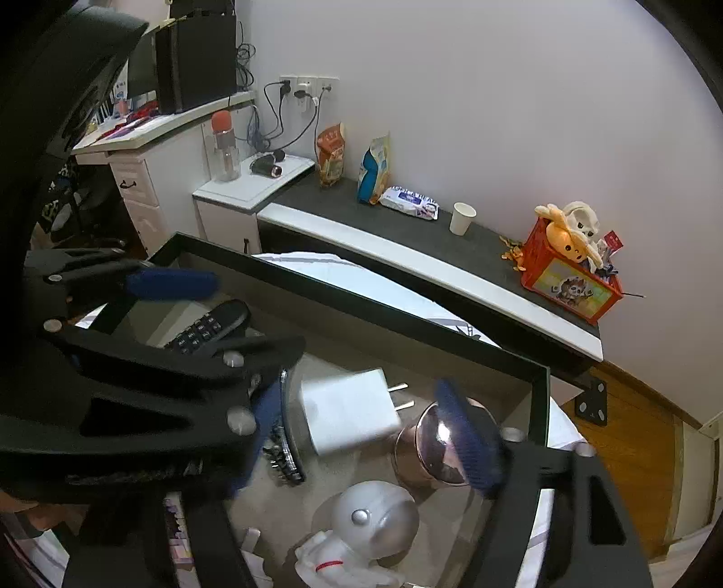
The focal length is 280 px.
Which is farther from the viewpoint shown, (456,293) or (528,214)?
(528,214)

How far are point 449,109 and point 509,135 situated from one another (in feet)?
0.65

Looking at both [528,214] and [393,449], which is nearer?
[393,449]

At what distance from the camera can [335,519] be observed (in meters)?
0.10

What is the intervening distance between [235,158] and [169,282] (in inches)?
35.96

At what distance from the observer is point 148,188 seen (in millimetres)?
642

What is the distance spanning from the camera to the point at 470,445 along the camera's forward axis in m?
0.08

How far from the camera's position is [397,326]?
16.0cm

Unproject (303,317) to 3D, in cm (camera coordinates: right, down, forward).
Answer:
(-3.5, 0.5, 18.4)

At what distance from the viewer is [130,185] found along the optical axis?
648 millimetres

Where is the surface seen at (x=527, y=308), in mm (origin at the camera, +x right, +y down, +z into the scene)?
(477, -6, 673)

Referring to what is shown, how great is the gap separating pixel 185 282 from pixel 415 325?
0.442 feet

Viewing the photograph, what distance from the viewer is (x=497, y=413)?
0.17 m

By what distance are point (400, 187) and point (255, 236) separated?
1.725 feet

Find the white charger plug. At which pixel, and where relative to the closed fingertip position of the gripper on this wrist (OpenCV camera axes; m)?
[350, 415], offset (-0.004, 0.021, 0.017)

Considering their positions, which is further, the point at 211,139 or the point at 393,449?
the point at 211,139

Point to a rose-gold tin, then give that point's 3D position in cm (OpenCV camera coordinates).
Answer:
(433, 445), at (3.5, 6.1, 11.3)

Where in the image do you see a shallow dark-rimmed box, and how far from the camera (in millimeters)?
(361, 308), 162 millimeters

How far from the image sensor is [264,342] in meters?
0.10

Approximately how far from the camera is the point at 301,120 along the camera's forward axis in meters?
0.85
